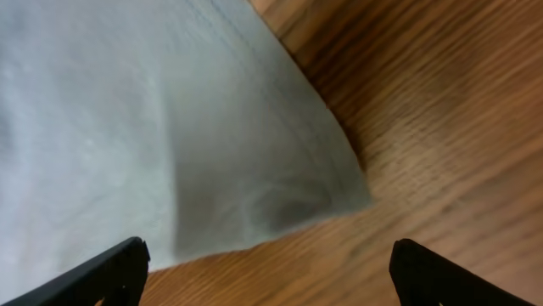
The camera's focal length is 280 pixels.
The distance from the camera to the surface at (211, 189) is 12.7 cm.
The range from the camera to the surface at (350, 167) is 11.4 cm.
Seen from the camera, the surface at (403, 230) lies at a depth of 12.5 cm.
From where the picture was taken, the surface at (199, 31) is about 9.7 cm away.
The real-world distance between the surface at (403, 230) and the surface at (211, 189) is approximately 9.0 cm.
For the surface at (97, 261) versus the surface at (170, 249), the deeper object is the surface at (170, 249).
